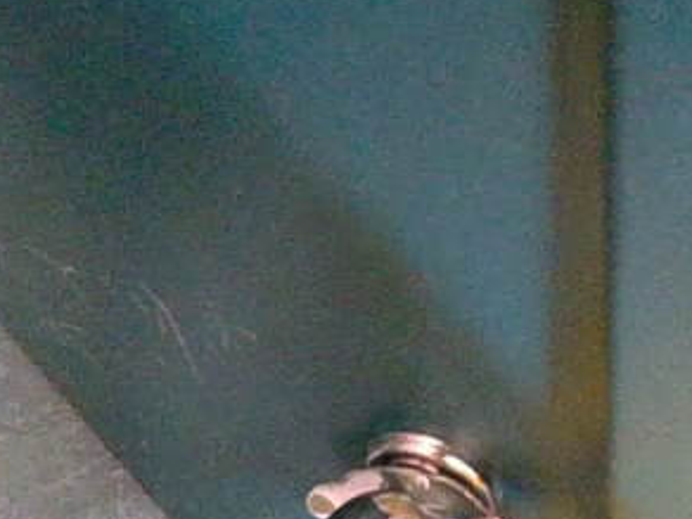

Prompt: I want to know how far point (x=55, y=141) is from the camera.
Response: Roughly 0.067 m.

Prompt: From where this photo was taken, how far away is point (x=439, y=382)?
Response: 0.073 m, roughly.

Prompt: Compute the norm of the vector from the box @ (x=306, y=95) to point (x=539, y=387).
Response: roughly 0.028 m

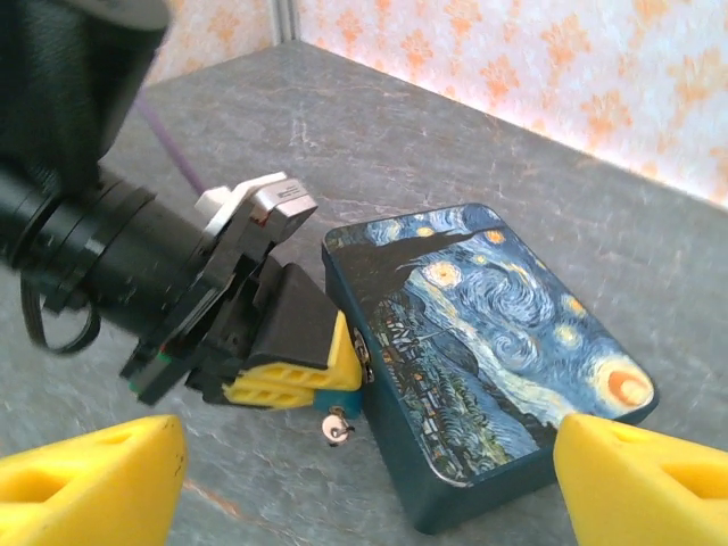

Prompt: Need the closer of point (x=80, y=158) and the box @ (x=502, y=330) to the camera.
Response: Looks like point (x=80, y=158).

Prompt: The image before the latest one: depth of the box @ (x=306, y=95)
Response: I'd estimate 0.054 m.

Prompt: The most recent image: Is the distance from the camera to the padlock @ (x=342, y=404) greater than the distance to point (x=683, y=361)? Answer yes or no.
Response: No

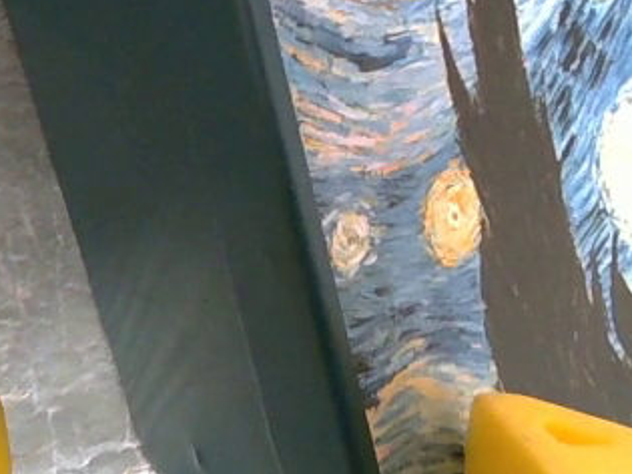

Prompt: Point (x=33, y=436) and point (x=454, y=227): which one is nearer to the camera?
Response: The nearer one is point (x=454, y=227).

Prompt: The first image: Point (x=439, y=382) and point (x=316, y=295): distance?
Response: I'd say 0.012 m.

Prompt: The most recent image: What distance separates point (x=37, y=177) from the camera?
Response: I'd estimate 0.135 m.

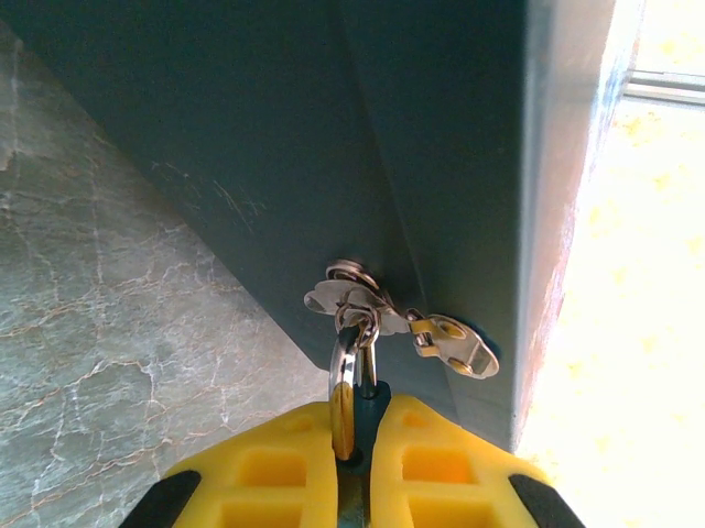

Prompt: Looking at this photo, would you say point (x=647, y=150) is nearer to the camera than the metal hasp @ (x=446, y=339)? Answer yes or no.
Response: No

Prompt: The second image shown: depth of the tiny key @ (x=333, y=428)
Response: I'd estimate 0.216 m.

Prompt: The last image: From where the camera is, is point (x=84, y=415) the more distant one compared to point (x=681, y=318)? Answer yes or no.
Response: No

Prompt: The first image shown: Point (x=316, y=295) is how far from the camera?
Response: About 0.070 m.

